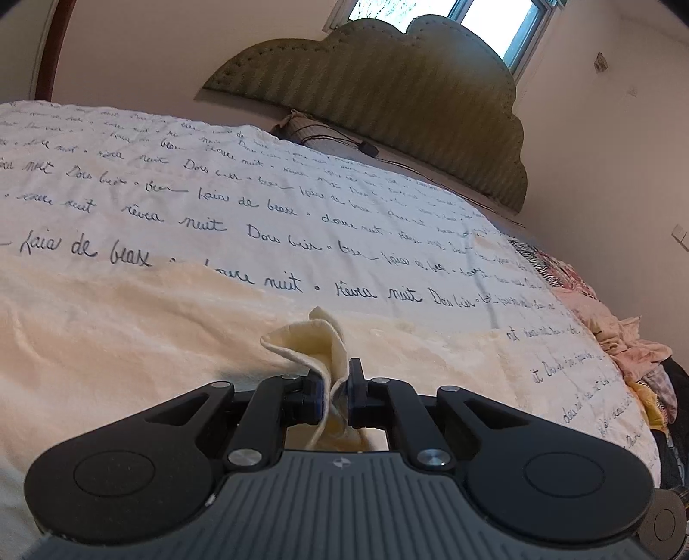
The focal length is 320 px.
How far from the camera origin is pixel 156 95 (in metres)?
1.004

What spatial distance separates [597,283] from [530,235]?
2.194 ft

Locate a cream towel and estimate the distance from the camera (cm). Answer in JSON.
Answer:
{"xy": [128, 340], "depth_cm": 14.9}

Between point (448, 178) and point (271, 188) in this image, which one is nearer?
point (271, 188)

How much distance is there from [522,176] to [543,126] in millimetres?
409

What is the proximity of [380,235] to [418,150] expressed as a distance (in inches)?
53.04

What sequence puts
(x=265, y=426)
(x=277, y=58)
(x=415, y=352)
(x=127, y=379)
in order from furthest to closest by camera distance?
(x=277, y=58), (x=415, y=352), (x=127, y=379), (x=265, y=426)

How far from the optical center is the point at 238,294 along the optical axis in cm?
20.4

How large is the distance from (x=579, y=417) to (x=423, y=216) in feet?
1.468

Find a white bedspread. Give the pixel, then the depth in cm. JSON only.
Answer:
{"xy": [302, 206], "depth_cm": 39.7}

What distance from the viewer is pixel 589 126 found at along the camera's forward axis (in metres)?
1.550

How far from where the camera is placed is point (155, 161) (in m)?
0.331

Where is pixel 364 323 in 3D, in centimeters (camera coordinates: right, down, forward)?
(2.0, 2.8, 26.5)

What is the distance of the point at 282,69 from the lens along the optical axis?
108.3 centimetres

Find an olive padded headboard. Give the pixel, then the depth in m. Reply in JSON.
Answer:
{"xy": [388, 103], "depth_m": 1.320}

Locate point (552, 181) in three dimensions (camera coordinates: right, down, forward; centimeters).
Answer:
(155.4, -79.3, 188.3)

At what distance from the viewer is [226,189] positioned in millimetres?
352

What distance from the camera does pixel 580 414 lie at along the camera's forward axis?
1.006 feet

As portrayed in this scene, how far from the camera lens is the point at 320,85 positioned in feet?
3.874

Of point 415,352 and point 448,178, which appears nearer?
point 415,352
